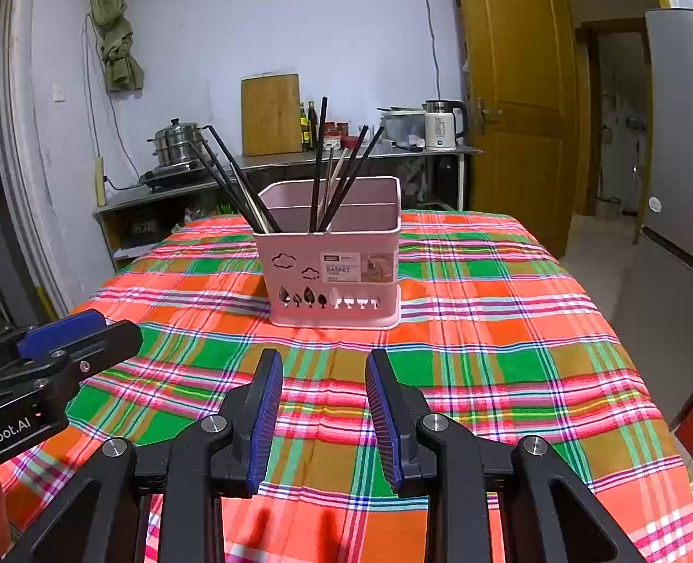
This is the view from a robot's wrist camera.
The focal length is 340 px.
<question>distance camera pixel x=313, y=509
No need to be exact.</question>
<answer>Approximately 18 centimeters.</answer>
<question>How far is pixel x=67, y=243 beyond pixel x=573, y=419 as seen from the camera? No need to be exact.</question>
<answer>84 centimeters.</answer>
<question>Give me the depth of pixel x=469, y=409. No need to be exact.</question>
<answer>Close to 25 centimeters.</answer>
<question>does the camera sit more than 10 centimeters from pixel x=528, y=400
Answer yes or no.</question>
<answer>Yes</answer>
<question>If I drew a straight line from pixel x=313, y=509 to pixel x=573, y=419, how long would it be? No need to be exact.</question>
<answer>Approximately 22 centimeters.</answer>
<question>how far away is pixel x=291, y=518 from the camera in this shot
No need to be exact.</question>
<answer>The camera is 18 centimeters from pixel x=291, y=518.</answer>
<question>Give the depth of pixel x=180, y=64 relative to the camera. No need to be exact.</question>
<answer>It's about 140 centimeters away.</answer>
